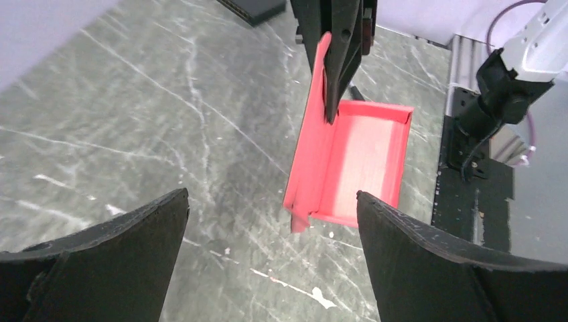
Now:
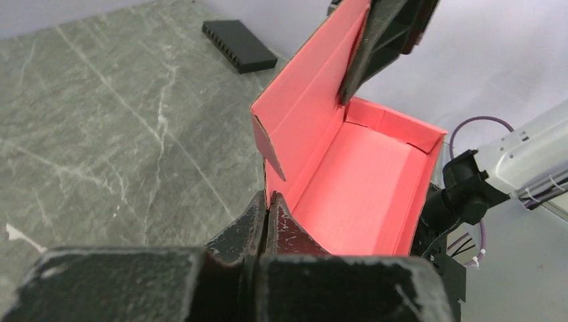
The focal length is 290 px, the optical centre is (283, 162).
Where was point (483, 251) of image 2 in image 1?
[532, 148]
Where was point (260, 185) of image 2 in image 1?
[296, 131]
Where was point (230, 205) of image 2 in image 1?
[272, 154]
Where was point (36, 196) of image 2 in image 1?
[119, 179]
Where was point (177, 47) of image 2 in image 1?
[189, 18]
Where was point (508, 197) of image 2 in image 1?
[551, 84]
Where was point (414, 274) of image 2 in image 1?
on the gripper
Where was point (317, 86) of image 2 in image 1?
moved
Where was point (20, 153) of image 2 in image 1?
[96, 148]
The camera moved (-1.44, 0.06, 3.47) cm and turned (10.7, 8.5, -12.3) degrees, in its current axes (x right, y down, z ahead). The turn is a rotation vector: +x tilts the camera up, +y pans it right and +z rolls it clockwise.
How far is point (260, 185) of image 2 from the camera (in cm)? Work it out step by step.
Same point in image 1: (296, 131)
Lens distortion: small
Corrected for the turn = (296, 131) rotated by (-10.7, -8.5, 12.3) degrees = (254, 184)
Disparity in x = 254 − 260 = -6 px, too small to triangulate
Estimated depth ≈ 45.4 cm
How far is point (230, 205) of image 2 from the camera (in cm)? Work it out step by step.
Same point in image 1: (272, 154)
Lens distortion: small
Corrected for the turn = (272, 154) rotated by (-10.7, -8.5, 12.3) degrees = (224, 202)
Disparity in x = 224 − 230 = -6 px, too small to triangulate
Estimated depth ≈ 41.2 cm
